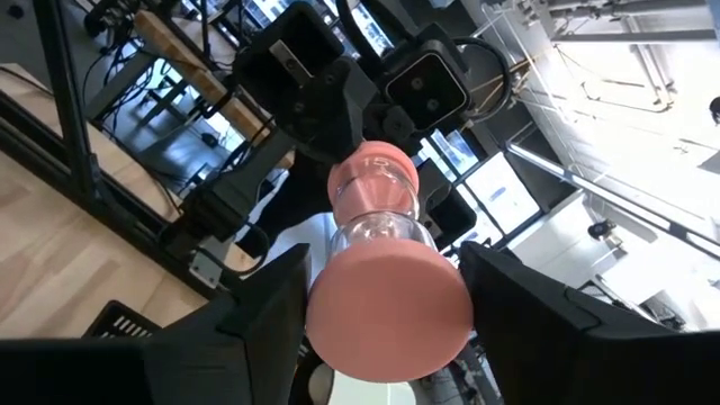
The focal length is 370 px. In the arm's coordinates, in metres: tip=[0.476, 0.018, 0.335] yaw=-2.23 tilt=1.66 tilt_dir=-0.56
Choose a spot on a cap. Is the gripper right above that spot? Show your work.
Cap: at (383, 294)
Where the gripper would land: (393, 261)
Offset right in the picture ≈ -0.002 m
Offset up in the picture ≈ -0.020 m
Picture right, in the arm's axes = (cos(yaw), sin(yaw)) = (cos(-2.23), sin(-2.23)) = (-0.612, -0.790)
Picture up, in the arm's axes = (-sin(yaw), cos(yaw)) = (0.790, -0.612)
Move = offset right * picture right + offset up * picture up = -0.002 * (-0.612, -0.790) + (-0.020) * (0.790, -0.612) = (-0.015, 0.014) m
Target = tip + move = (0.476, 0.018) + (-0.015, 0.014) = (0.461, 0.032) m
Distance to move = sqrt((-0.015)^2 + 0.014^2) = 0.021 m
Lined up (within 0.02 m)? 0.021 >= 0.02, so no
